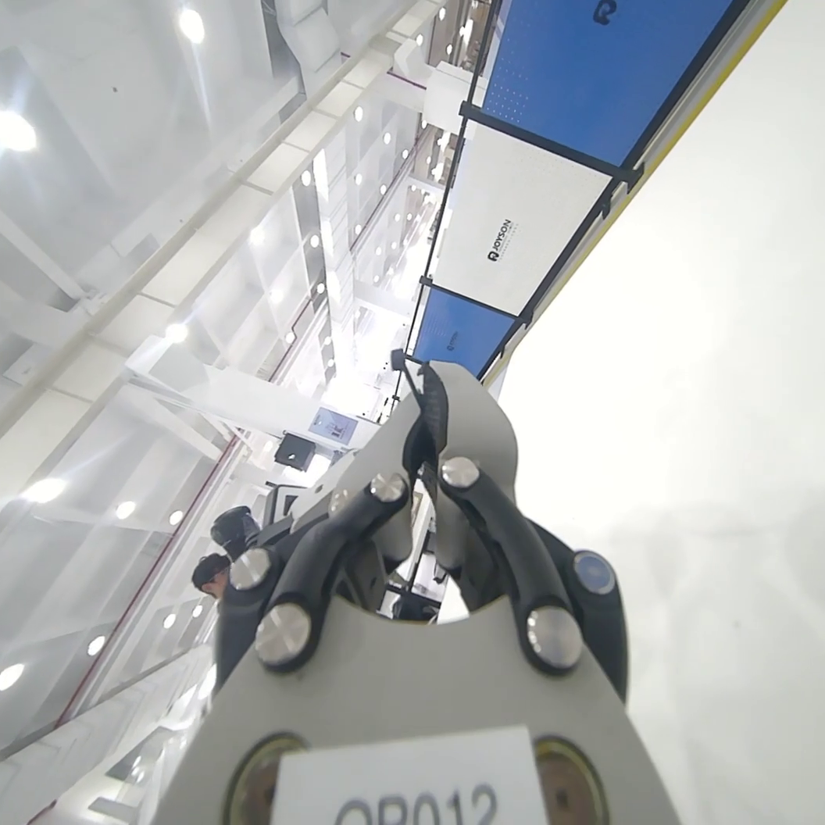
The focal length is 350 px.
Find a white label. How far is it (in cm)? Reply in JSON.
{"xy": [479, 777], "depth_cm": 4.5}
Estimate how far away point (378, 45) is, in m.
4.912
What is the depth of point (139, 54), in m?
2.943
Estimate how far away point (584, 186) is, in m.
1.944
